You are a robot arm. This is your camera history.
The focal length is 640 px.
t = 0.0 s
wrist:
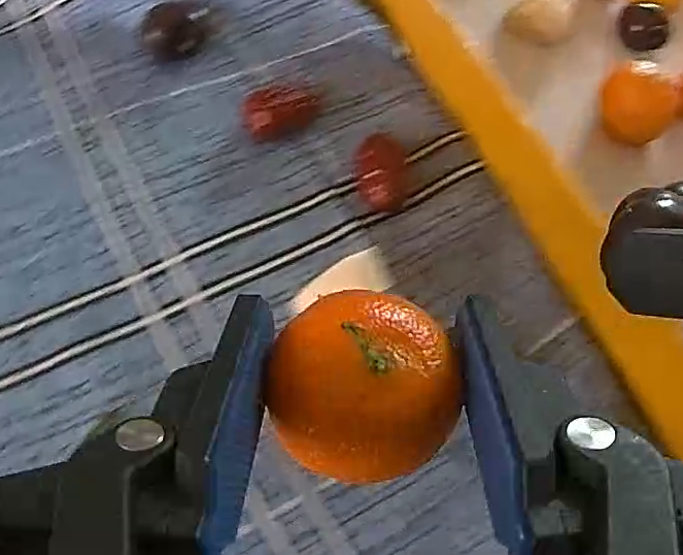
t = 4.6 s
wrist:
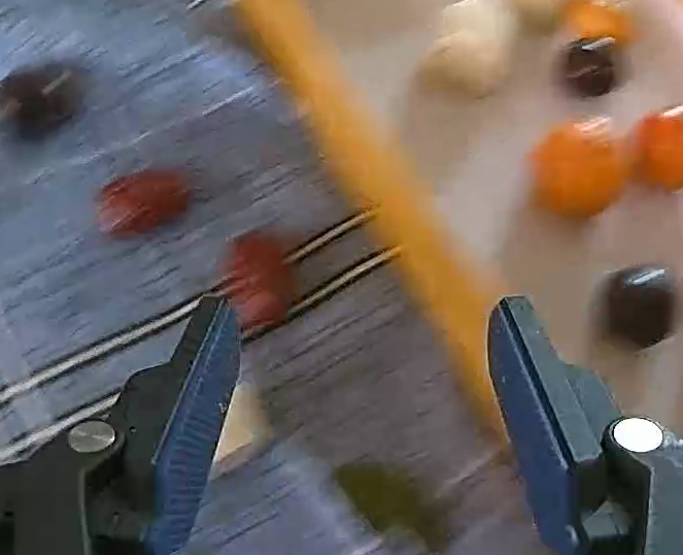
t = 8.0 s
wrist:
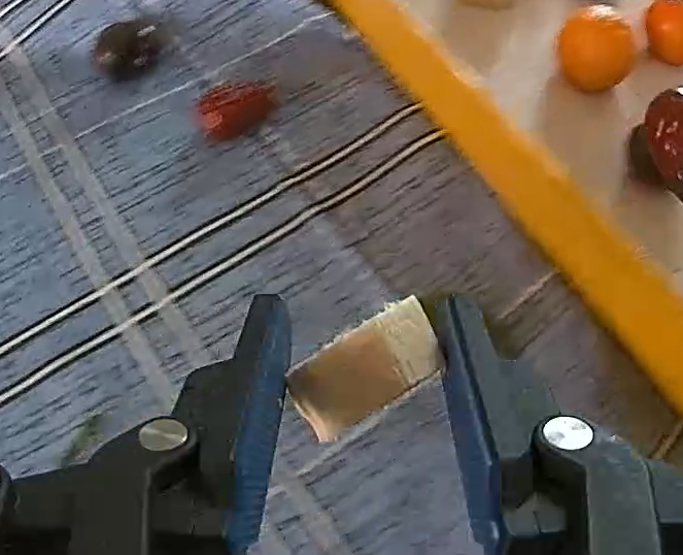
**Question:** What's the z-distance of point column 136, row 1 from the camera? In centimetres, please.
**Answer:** About 25.5 cm

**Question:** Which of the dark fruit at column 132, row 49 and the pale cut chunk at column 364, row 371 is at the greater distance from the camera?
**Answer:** The dark fruit

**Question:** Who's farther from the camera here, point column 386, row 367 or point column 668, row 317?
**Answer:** Point column 668, row 317

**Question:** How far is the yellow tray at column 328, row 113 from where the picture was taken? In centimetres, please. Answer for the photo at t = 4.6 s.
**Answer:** About 20.7 cm

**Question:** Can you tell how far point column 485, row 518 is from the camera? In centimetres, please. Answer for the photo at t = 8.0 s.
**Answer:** About 8.0 cm

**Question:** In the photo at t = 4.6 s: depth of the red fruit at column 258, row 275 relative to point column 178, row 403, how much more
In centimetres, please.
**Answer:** About 9.9 cm

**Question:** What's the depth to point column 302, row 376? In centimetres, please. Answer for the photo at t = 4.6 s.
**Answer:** About 19.0 cm

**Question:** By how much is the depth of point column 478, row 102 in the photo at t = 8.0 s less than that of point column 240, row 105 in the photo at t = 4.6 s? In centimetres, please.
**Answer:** 3.0 cm

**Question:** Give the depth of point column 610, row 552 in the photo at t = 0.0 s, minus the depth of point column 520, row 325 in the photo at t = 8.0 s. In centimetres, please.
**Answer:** -13.9 cm

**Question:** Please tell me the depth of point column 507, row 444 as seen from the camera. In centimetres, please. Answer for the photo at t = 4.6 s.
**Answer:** About 18.5 cm

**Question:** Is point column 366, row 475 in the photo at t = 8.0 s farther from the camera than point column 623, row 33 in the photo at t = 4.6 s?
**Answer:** No

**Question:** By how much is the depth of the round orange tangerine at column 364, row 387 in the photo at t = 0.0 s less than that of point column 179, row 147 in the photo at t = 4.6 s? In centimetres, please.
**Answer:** 11.6 cm

